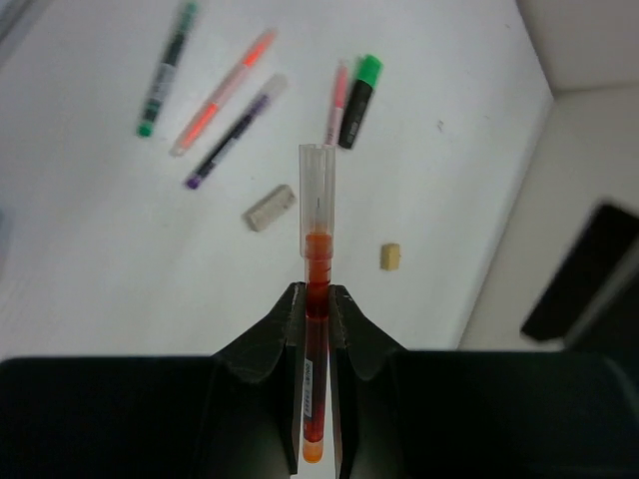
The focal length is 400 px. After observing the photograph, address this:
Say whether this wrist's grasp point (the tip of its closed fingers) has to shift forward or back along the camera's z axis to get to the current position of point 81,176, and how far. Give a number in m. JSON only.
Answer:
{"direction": "forward", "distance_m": 0.135}

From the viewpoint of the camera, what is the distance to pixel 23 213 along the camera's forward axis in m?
0.27

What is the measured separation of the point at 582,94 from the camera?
0.75 meters

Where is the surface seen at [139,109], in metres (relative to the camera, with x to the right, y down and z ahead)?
(-0.137, -0.100, 0.302)

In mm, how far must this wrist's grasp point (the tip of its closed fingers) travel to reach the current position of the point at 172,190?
224

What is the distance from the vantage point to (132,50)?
29.3 centimetres

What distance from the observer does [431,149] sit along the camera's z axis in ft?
1.80

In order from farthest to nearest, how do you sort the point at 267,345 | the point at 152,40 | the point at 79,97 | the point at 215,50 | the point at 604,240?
the point at 215,50
the point at 152,40
the point at 79,97
the point at 604,240
the point at 267,345

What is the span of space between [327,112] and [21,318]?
0.33 metres

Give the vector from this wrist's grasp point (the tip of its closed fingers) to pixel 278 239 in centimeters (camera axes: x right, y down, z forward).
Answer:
(-3.9, -2.0, 25.5)

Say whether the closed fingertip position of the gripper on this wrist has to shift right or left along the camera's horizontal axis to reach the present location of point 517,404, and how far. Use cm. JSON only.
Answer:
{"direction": "right", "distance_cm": 1.6}

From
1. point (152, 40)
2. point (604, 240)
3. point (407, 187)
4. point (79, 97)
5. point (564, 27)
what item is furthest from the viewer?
point (564, 27)

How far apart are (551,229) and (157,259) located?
2.110ft

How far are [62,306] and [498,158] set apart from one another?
0.66 m

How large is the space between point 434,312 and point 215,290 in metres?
0.38

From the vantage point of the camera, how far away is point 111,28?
0.926ft

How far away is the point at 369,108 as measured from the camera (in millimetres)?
461

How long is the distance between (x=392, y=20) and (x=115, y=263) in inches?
15.96

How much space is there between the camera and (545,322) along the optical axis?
196 mm

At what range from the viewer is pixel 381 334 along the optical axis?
0.309 ft

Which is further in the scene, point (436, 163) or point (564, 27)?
point (564, 27)

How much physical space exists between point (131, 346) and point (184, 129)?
186 millimetres

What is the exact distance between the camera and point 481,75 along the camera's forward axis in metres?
0.60

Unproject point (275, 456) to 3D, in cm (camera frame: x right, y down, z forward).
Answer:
(-0.7, 4.0, 7.2)

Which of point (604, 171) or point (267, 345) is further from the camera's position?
point (604, 171)

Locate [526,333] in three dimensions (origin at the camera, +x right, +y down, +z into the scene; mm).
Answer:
(109, 50, 201)

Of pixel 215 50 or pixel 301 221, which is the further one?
pixel 301 221
